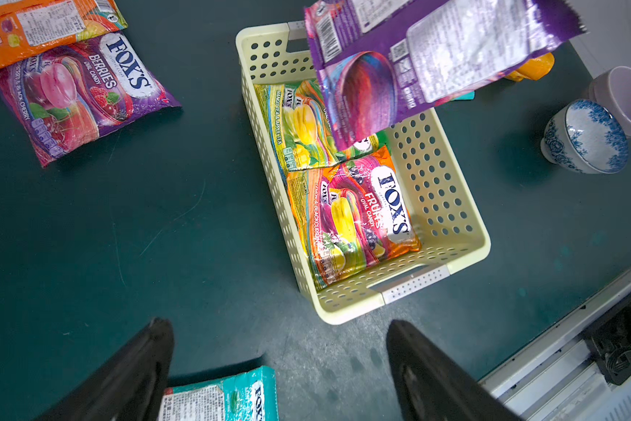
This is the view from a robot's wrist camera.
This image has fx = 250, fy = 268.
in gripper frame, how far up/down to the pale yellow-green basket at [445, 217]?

Down by 7.0 cm

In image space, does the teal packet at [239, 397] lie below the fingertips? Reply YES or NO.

YES

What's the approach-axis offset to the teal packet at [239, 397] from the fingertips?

Approx. 6.9 cm

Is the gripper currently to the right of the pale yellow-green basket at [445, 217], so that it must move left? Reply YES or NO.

NO

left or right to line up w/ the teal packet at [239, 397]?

Left

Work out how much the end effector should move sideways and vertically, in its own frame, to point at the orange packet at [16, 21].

Left by 29.4 cm; up by 12.7 cm

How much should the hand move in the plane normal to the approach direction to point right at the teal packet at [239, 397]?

Left by 4.1 cm; down by 18.8 cm

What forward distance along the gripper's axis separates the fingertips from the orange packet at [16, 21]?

Approx. 26.2 cm

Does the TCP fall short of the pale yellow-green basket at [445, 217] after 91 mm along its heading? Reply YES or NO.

YES

